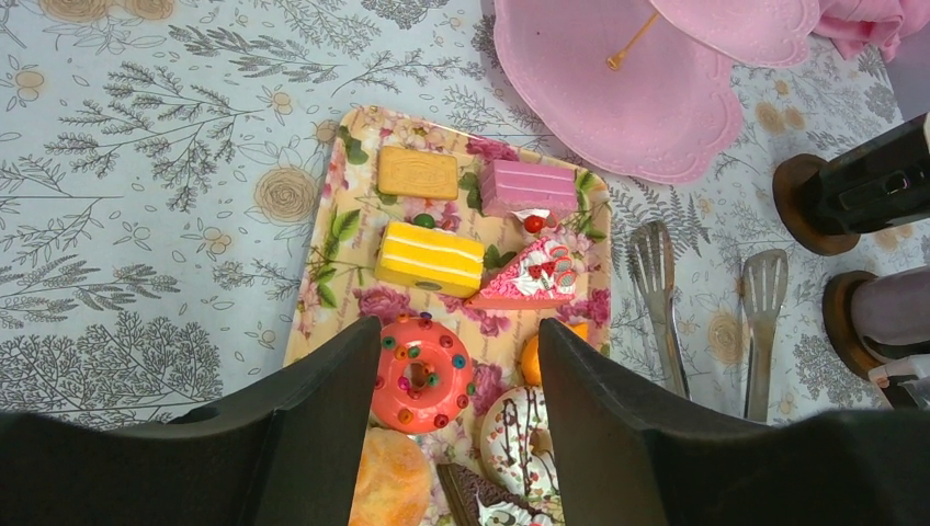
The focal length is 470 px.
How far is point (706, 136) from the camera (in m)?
0.435
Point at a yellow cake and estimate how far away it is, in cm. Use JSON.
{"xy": [431, 260], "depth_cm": 29.1}
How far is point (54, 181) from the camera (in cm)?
26.4
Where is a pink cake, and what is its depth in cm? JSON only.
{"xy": [521, 186], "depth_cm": 33.1}
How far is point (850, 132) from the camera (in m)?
0.545
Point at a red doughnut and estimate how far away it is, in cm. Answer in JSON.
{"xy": [434, 364], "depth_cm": 27.1}
